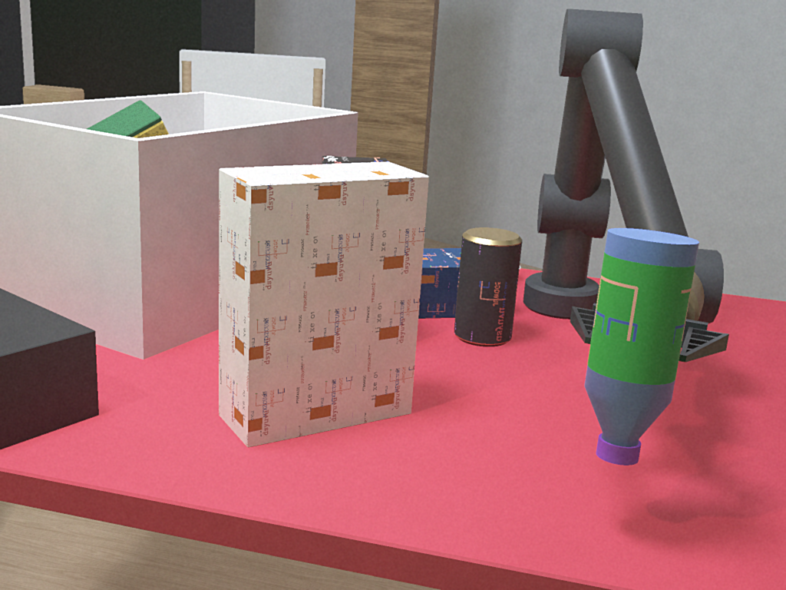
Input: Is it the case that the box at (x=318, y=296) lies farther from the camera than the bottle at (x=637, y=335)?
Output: Yes.
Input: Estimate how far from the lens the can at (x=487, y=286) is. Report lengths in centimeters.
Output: 98 cm.
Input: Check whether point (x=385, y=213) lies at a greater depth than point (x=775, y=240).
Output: No.
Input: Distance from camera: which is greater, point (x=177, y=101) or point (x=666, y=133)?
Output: Point (x=666, y=133).
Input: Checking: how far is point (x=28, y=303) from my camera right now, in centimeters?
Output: 81 cm.
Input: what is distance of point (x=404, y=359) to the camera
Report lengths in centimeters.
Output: 80 cm.
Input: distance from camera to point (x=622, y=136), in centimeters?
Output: 93 cm.
